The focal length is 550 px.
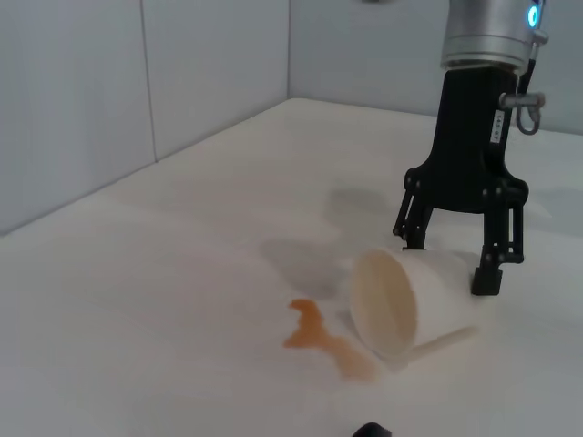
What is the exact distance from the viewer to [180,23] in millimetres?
656

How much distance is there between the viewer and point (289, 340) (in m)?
0.39

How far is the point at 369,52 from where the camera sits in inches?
34.79

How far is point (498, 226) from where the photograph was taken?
1.191 feet

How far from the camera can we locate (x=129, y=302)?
423mm

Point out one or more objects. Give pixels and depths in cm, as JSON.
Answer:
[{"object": "cup", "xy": [401, 301], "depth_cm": 36.8}]

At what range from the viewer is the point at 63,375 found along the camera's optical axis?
0.35 m

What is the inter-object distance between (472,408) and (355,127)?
55.5 cm

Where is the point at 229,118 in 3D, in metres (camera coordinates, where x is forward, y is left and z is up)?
(0.804, 0.082, 0.148)

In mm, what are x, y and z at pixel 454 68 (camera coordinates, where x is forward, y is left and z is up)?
(368, -111, 100)

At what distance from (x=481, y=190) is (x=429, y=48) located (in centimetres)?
54.5

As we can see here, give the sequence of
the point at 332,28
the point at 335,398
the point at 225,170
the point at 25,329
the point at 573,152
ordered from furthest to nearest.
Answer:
the point at 332,28, the point at 573,152, the point at 225,170, the point at 25,329, the point at 335,398

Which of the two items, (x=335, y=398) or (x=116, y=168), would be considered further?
(x=116, y=168)

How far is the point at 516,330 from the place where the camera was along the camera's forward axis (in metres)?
0.40

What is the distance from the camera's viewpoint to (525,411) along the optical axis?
33.6cm

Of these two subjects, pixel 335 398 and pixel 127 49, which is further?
pixel 127 49

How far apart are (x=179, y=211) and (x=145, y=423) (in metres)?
0.28

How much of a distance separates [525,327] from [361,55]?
0.59 meters
